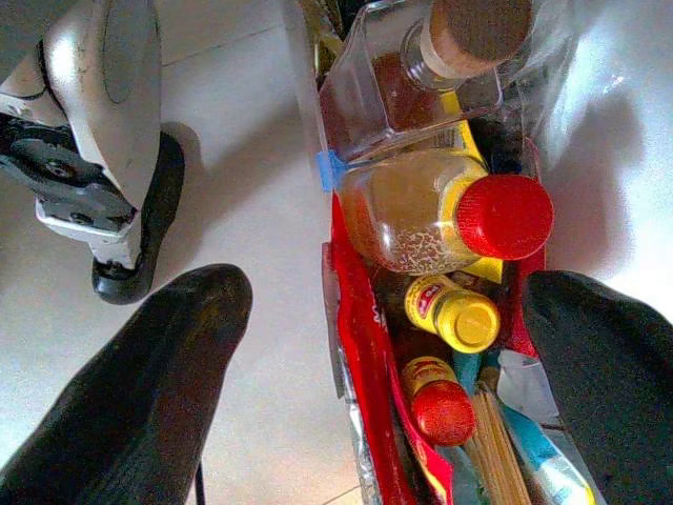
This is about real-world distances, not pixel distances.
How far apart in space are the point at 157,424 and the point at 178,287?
2.4 centimetres

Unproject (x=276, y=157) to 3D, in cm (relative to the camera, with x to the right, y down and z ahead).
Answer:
(-8.0, -11.9, 56.3)

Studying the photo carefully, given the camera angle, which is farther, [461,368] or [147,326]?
[461,368]

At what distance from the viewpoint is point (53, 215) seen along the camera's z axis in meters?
0.331

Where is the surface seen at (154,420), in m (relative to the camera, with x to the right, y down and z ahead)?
(-0.026, 0.025, 0.060)

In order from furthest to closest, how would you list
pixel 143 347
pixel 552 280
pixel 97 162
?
1. pixel 97 162
2. pixel 552 280
3. pixel 143 347

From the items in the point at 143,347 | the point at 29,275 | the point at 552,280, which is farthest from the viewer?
the point at 29,275

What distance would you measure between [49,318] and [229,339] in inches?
21.54

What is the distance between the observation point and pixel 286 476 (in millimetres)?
591

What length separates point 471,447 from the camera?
0.271m

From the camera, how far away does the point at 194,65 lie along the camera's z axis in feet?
1.742

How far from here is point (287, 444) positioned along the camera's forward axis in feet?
1.918

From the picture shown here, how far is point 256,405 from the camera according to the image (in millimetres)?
569

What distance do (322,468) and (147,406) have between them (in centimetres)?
61.6

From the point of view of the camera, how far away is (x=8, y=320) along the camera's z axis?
511mm

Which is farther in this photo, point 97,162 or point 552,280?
point 97,162

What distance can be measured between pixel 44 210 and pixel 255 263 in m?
0.275

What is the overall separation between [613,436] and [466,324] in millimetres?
160

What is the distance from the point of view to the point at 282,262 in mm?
573

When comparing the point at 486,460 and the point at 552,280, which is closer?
the point at 552,280

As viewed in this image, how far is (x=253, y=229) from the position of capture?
0.566 m

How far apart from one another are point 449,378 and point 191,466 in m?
0.205

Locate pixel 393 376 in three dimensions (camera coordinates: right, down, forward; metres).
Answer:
(0.035, 0.078, 0.258)
